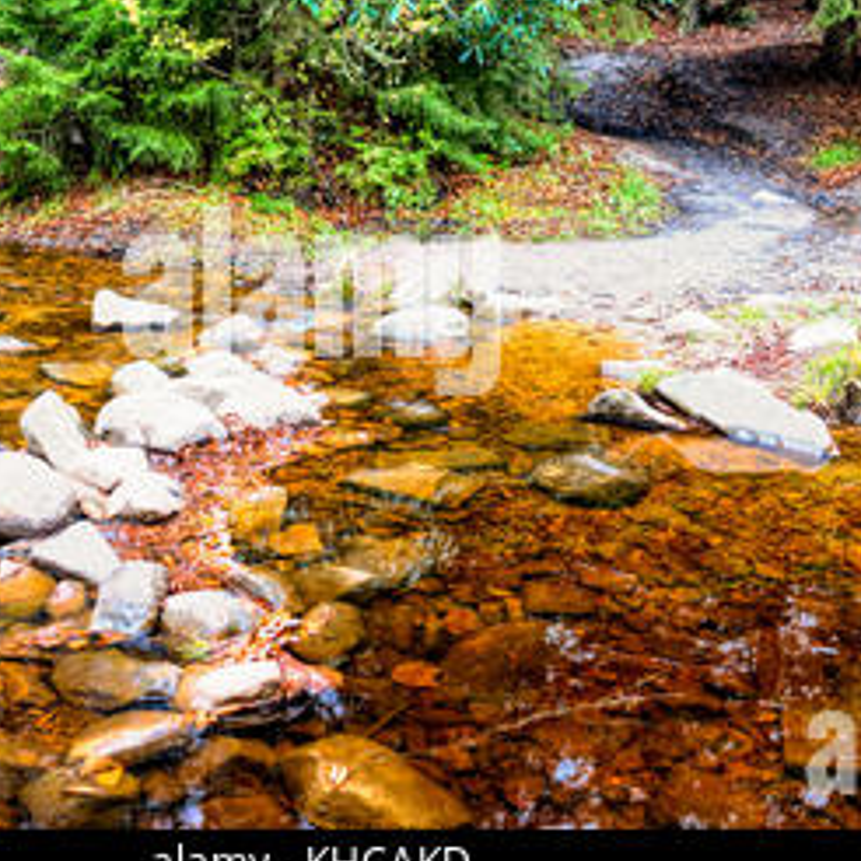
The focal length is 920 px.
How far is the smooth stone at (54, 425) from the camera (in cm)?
412.5
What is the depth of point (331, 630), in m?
2.949
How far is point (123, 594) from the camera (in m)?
3.041
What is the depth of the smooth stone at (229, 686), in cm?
261.9
